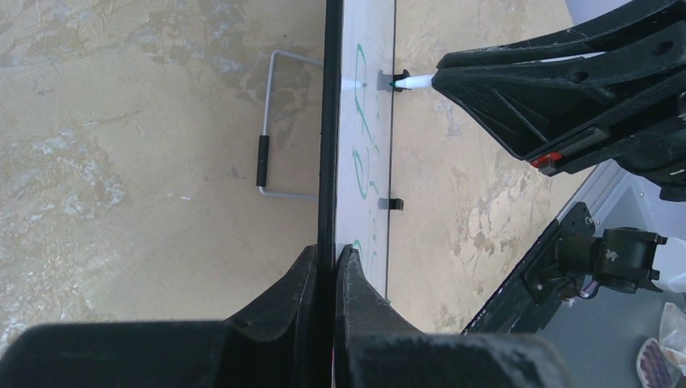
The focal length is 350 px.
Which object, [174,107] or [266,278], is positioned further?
[266,278]

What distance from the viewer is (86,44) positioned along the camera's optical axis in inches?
11.54

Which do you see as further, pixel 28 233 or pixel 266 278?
pixel 266 278

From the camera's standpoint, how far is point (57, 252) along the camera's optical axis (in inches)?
11.33

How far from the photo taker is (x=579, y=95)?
188mm

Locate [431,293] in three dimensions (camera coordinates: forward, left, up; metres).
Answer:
(0.474, -0.114, -0.131)

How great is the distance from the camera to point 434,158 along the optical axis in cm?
46.9

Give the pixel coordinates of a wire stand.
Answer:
(263, 160)

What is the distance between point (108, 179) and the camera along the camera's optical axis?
0.303 m

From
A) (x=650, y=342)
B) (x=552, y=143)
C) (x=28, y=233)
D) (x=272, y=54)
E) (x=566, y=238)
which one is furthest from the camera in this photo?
(x=650, y=342)

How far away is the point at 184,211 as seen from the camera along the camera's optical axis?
0.331 meters

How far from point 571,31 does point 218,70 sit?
29.6 centimetres

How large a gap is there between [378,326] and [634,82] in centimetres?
18.2

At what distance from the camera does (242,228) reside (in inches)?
14.05

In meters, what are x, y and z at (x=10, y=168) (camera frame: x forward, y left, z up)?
(0.273, 0.268, 0.023)

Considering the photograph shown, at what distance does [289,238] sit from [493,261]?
32.7cm

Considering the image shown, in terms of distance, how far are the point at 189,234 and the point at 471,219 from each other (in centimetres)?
37.2

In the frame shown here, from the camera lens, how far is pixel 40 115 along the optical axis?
281mm
